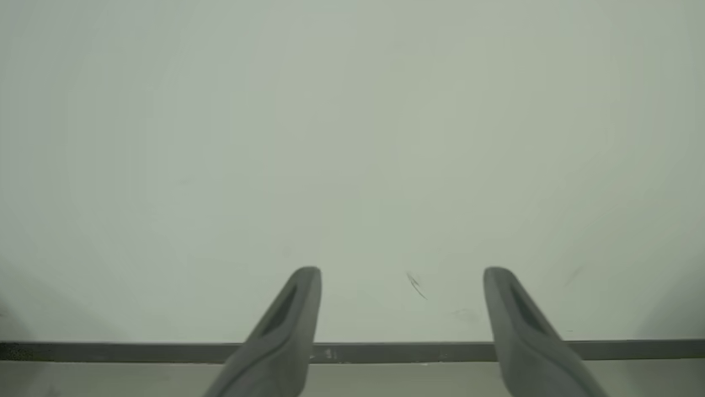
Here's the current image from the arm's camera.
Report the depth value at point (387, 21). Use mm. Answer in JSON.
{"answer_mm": 483}

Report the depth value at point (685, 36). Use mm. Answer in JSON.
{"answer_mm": 435}

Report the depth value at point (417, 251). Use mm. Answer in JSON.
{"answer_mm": 615}

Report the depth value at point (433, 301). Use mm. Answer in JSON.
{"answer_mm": 655}

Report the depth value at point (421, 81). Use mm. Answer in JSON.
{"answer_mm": 506}

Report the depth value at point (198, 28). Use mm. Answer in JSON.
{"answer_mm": 516}

